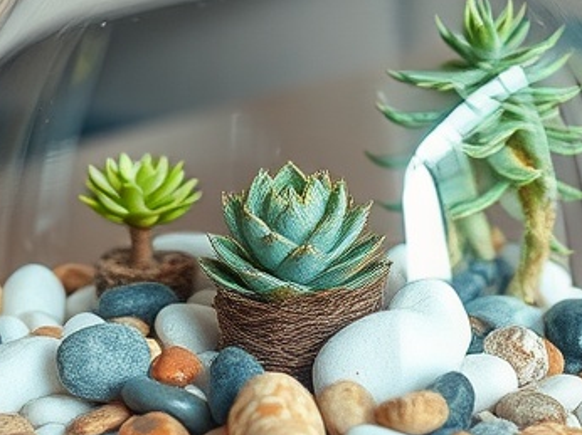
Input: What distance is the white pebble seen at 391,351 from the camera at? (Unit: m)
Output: 0.76 meters
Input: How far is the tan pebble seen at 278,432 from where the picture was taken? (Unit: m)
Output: 0.74 meters
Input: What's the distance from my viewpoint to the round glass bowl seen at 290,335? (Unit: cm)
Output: 79 centimeters
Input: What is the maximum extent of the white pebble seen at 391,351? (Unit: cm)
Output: 4 centimeters
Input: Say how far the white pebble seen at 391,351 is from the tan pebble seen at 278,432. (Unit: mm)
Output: 44 millimeters
